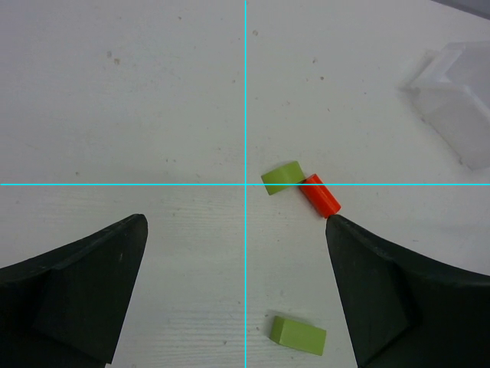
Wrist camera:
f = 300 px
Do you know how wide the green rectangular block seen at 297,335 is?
Roughly 1.1 in.
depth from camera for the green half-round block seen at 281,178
That's 13.5 in.
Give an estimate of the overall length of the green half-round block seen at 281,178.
Roughly 1.9 in at its longest.
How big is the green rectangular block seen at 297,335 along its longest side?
2.2 in end to end.
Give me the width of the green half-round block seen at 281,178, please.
roughly 1.0 in
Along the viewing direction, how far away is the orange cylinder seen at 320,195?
Roughly 13.7 in.
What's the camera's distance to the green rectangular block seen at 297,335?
The depth is 11.8 in.
